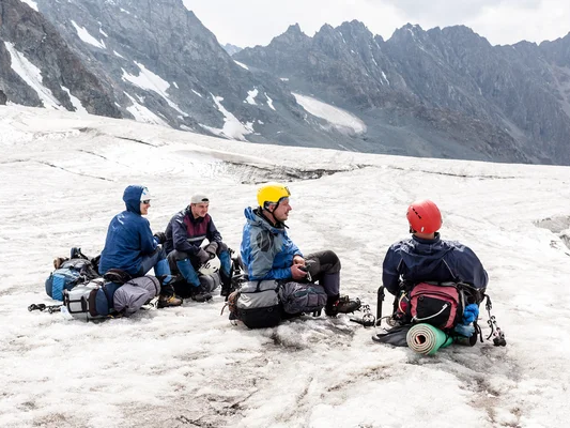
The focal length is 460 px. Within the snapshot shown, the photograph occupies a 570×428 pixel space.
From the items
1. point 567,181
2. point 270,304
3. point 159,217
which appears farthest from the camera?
point 567,181

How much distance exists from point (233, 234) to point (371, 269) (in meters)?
4.36

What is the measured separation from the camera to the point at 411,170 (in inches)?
877

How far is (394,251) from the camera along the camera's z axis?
524cm

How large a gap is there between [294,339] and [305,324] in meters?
0.45

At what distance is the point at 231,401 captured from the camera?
398cm

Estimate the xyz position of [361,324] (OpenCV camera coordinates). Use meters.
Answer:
(0.97, 1.39, 5.83)

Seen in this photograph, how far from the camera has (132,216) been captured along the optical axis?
6.43m

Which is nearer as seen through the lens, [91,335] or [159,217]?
[91,335]

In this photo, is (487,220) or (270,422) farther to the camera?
(487,220)

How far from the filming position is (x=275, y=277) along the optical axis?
5706 millimetres

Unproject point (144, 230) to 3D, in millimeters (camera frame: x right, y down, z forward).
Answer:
(-1967, 233, 6496)

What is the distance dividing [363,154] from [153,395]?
2317cm

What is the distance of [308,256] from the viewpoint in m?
5.94

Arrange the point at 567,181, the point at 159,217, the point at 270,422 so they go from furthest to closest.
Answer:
the point at 567,181, the point at 159,217, the point at 270,422

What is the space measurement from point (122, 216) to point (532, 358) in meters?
5.29

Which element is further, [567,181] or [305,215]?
[567,181]

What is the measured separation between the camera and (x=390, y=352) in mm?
4764

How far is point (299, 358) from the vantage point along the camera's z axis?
4.79 metres

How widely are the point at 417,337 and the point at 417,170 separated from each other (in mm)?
18641

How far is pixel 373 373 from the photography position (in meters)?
4.31

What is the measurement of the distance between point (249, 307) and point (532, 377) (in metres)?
2.97

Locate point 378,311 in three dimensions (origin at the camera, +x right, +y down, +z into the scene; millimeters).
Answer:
(1145, 1205, 5718)
